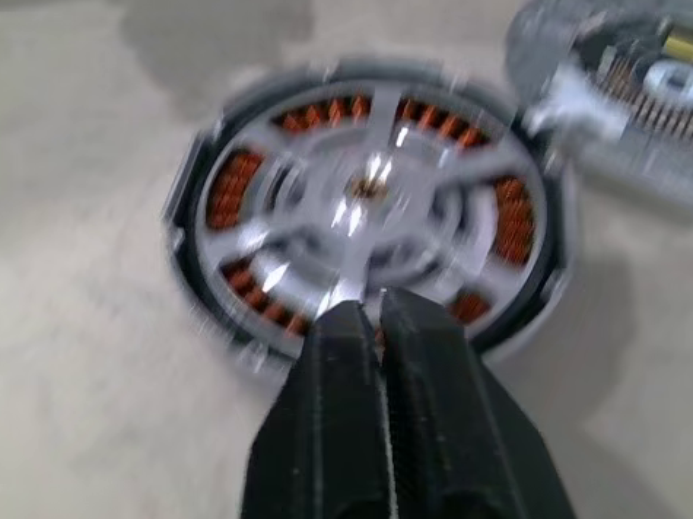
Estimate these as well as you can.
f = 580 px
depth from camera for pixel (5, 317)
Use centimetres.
12.8 centimetres.
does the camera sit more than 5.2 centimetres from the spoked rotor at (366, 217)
Yes.
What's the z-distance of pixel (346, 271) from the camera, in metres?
0.118 metres.
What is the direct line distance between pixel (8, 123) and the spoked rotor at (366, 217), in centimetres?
11.6 centimetres.
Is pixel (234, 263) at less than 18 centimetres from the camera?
Yes.
